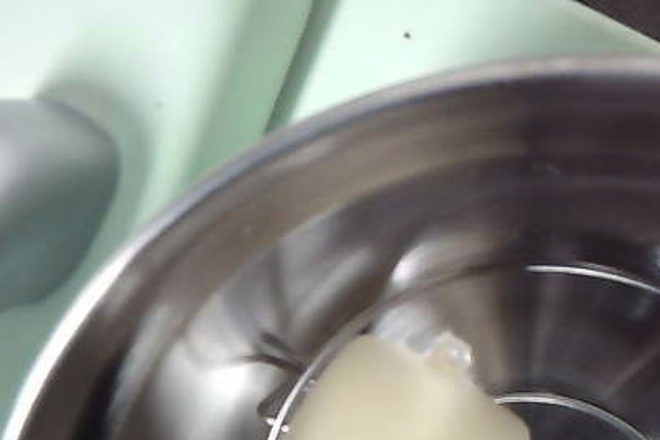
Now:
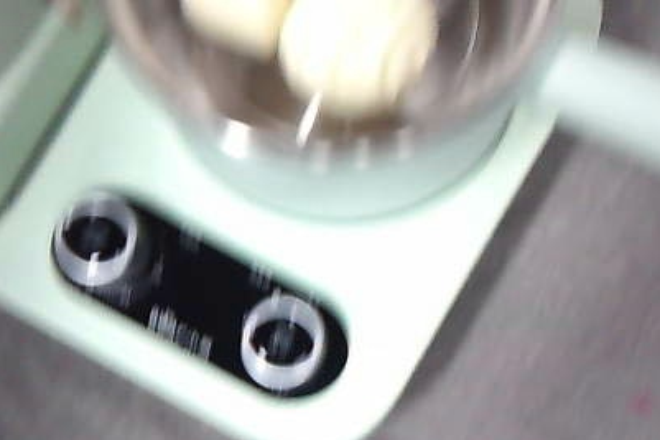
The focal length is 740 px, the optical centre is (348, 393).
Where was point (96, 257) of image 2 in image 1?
out of view
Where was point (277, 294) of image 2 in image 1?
out of view
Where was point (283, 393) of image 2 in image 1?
out of view
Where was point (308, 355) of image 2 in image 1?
out of view
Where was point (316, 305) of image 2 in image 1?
out of view
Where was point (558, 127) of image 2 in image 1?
out of view
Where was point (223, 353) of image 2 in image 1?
out of view
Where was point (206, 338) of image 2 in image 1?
out of view
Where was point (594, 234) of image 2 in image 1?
out of view
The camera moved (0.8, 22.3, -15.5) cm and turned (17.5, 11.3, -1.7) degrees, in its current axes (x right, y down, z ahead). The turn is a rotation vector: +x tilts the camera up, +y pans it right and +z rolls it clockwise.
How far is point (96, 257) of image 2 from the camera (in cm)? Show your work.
Same point in image 1: out of view, so can't triangulate
Depth by eye ≈ 29.5 cm
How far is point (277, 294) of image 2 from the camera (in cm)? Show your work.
Same point in image 1: out of view, so can't triangulate
Depth by eye ≈ 30.7 cm
